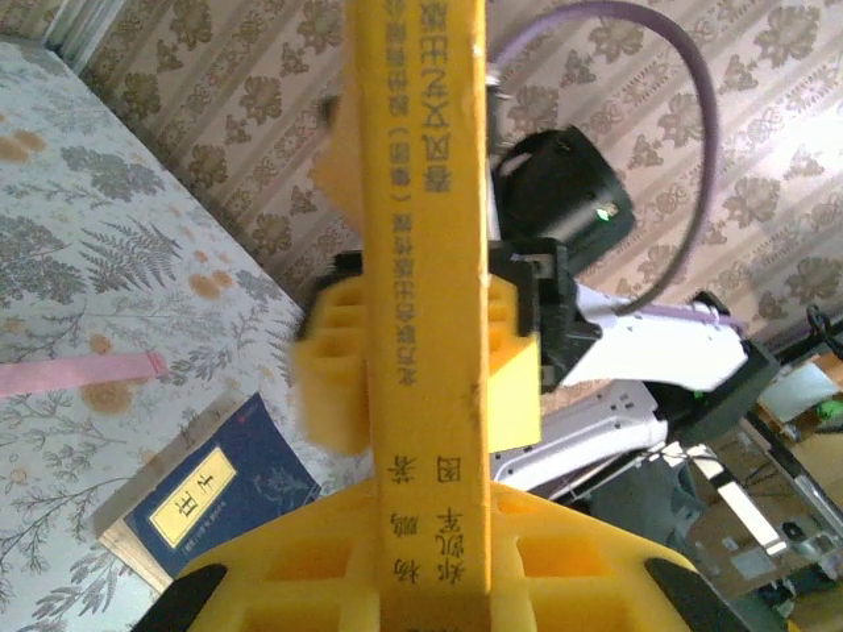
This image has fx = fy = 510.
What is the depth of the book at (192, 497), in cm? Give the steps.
Actual size ≈ 17.9 cm
Endpoints: (111, 551), (282, 439)
Apparent size = √((282 - 111)² + (551 - 439)²) = 204 px
Distance from the camera = focal length · actual size / apparent size = 510 · 17.9 / 204 = 44.8 cm
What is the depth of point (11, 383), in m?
0.384
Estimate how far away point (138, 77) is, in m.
0.763
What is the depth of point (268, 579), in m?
0.061
